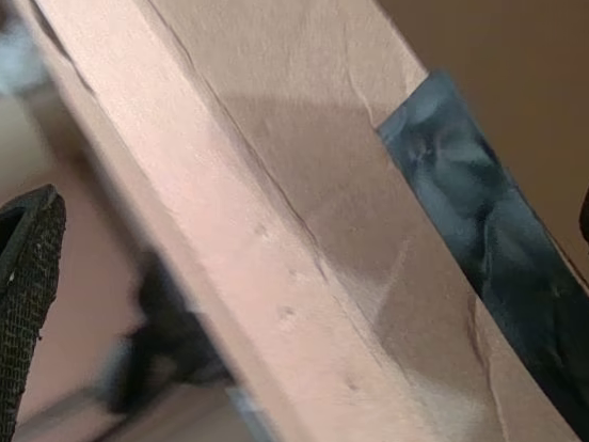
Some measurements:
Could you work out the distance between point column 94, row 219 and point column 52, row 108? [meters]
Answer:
~0.31 m
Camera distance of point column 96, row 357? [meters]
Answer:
~1.43 m
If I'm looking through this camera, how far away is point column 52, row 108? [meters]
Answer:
~1.29 m
